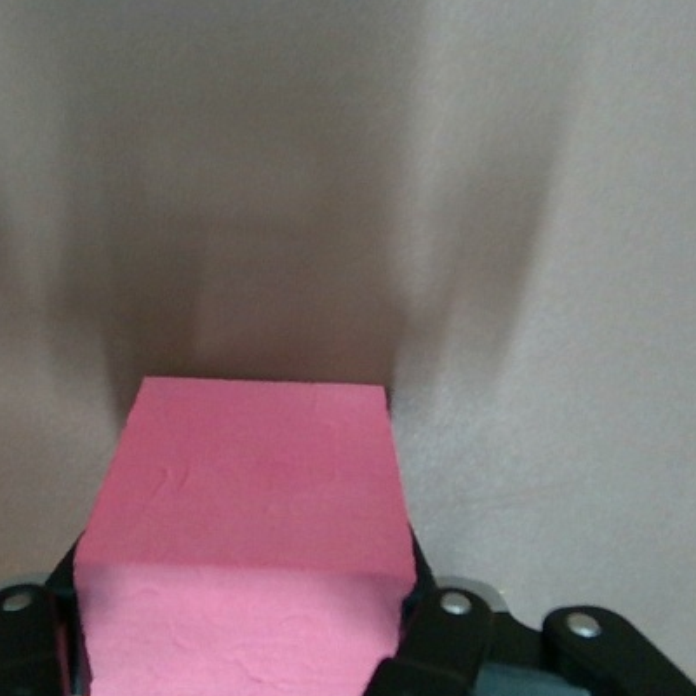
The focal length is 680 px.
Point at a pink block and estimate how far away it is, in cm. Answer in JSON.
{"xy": [244, 554], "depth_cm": 11.2}
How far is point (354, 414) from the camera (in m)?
0.152
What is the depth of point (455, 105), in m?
0.139
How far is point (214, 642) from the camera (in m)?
0.114
